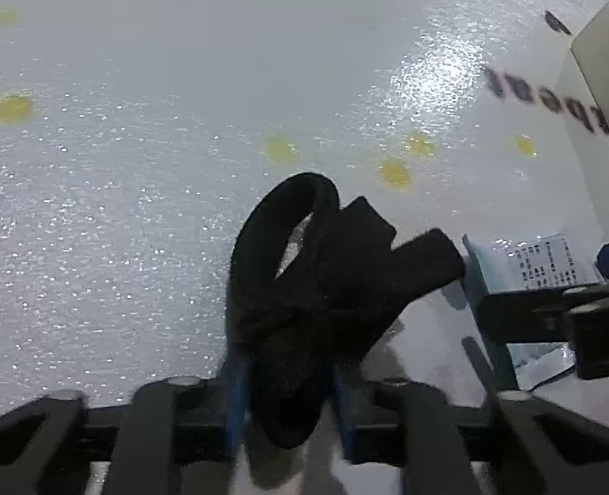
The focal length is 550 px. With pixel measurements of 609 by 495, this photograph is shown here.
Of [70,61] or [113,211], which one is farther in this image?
[70,61]

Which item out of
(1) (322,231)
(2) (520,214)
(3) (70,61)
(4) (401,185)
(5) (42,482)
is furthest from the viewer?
(2) (520,214)

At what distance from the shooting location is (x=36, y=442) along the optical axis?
77 mm

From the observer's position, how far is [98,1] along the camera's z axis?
22.6 centimetres

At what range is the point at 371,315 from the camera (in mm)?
140

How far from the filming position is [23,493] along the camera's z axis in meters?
0.062

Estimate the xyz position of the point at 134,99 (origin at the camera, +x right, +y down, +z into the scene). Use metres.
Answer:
(-0.069, -0.060, 0.209)

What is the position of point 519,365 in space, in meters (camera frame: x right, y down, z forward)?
(0.087, 0.048, 0.206)

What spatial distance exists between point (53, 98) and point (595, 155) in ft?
1.018

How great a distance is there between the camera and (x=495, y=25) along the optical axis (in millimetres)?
341

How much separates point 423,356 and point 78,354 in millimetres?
124

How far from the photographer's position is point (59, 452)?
77mm

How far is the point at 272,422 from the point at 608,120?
1.074 ft

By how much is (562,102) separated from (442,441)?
313 mm

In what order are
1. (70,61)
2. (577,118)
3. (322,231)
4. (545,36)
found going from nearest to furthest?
(322,231) < (70,61) < (577,118) < (545,36)

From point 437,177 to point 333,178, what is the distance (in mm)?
55

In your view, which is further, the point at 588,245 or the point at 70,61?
the point at 588,245

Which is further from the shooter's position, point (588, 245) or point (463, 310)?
point (588, 245)

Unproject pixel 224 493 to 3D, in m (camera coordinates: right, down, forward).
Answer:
(-0.024, 0.076, 0.155)

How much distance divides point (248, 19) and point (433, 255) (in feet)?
0.546

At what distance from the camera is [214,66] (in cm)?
23.1

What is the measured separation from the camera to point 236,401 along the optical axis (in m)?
0.109

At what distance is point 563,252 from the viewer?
0.243m
